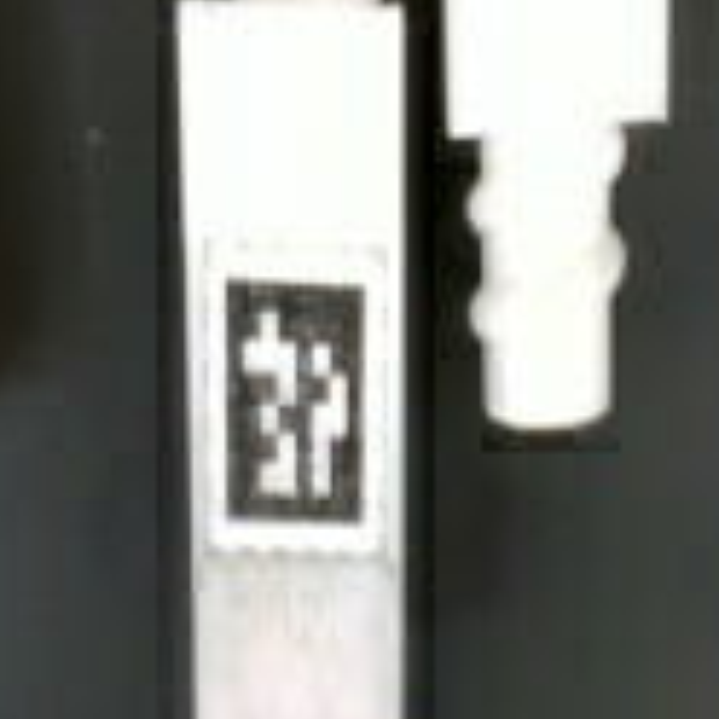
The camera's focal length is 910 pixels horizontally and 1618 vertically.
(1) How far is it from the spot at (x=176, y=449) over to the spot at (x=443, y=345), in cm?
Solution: Somewhere around 4.8 cm.
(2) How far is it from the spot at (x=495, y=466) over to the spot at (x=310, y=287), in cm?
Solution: Somewhere around 4.7 cm.
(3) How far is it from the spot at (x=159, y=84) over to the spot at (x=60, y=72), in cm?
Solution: Somewhere around 1.6 cm.
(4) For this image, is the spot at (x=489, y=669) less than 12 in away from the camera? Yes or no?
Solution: Yes
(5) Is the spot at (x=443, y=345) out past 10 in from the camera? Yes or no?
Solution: No
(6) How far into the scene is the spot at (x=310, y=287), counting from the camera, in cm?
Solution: 13.1 cm, roughly.
